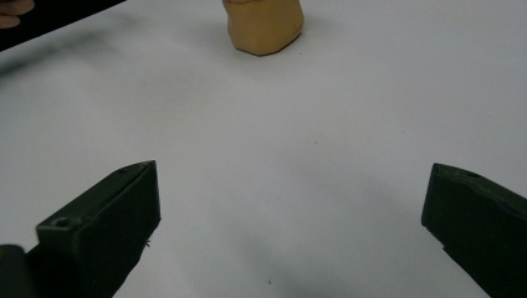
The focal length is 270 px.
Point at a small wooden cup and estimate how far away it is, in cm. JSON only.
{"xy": [266, 21], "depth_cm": 26.5}
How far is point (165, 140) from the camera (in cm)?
23.0
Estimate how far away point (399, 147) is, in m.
0.18
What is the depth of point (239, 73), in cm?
28.0
